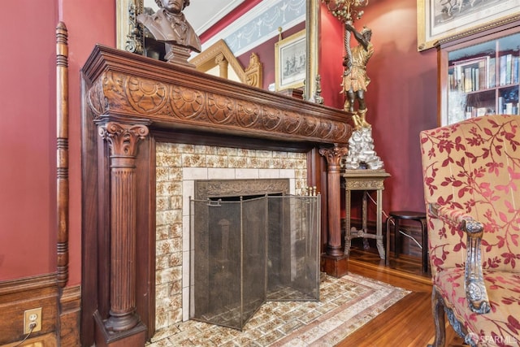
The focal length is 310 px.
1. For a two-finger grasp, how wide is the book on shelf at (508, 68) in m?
0.04 m
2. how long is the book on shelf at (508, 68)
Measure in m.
0.22 m
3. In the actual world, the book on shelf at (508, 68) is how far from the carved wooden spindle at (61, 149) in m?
2.99 m
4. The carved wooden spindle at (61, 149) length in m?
1.30 m
